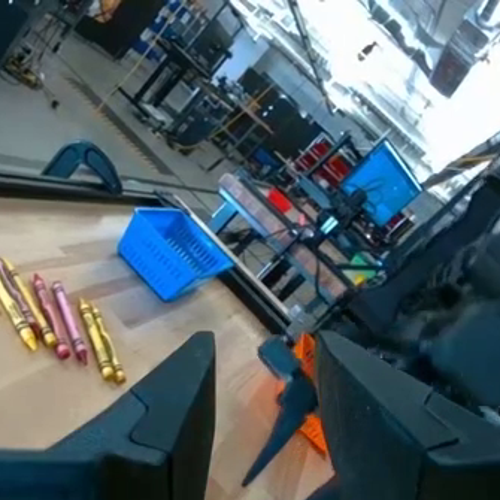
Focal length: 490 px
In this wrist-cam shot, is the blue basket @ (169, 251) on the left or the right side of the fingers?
left

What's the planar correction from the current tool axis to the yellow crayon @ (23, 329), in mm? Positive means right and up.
-159, -103

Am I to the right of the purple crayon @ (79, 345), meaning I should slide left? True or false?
true

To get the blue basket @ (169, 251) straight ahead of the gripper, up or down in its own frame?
down

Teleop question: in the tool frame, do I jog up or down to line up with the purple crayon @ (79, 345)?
down

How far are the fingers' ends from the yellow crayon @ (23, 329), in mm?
289

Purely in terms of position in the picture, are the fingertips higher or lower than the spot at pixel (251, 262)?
lower

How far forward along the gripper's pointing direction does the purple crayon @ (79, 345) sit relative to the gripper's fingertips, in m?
0.243

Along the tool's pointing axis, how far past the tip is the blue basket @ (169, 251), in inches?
16.8

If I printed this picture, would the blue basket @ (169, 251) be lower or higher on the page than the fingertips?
higher

